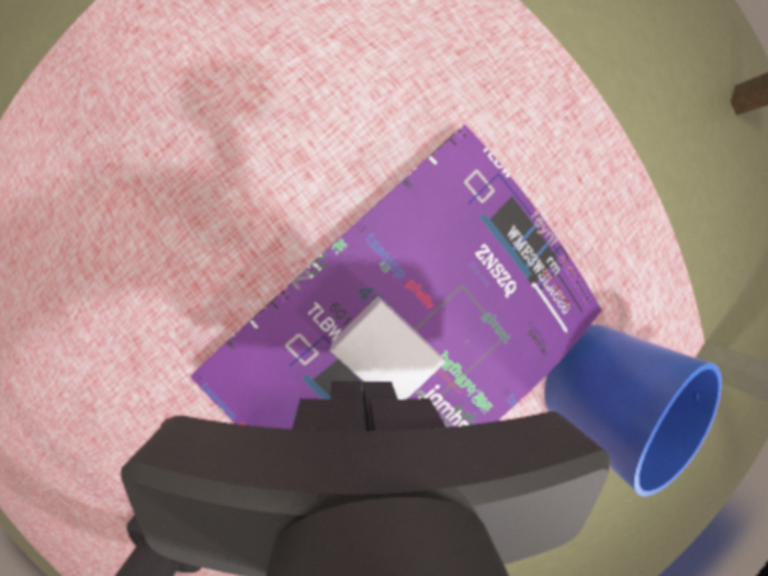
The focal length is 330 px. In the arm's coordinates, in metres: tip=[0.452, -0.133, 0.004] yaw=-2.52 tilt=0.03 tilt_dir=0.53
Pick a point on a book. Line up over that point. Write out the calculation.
Book: at (439, 280)
Where the gripper would land: (359, 370)
Gap right in the picture ≈ 0.045 m
Gap up in the picture ≈ 0.048 m
Picture right, in the arm's axes = (cos(yaw), sin(yaw)) = (cos(-2.52), sin(-2.52)) = (-0.813, -0.582)
Picture up, in the arm's axes = (-sin(yaw), cos(yaw)) = (0.582, -0.813)
Move = gap right * picture right + gap up * picture up = 0.045 * (-0.813, -0.582) + 0.048 * (0.582, -0.813) = (-0.009, -0.065) m
New position = tip + move = (0.452, -0.133) + (-0.009, -0.065) = (0.443, -0.198) m
Length of the move = sqrt((-0.009)^2 + (-0.065)^2) = 0.066 m
Lined up to begin with (within 0.02 m)? 0.066 >= 0.02, so no
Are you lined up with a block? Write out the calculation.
Block: at (386, 349)
Where the gripper would land: (359, 370)
Gap right in the picture ≈ 0.013 m
Gap up in the picture ≈ 0.011 m
Picture right, in the arm's axes = (cos(yaw), sin(yaw)) = (cos(-2.52), sin(-2.52)) = (-0.813, -0.582)
Picture up, in the arm's axes = (-sin(yaw), cos(yaw)) = (0.582, -0.813)
Move = gap right * picture right + gap up * picture up = 0.013 * (-0.813, -0.582) + 0.011 * (0.582, -0.813) = (-0.004, -0.017) m
New position = tip + move = (0.452, -0.133) + (-0.004, -0.017) = (0.448, -0.150) m
Length of the move = sqrt((-0.004)^2 + (-0.017)^2) = 0.017 m
Lined up (within 0.02 m)? 0.017 < 0.02, so yes
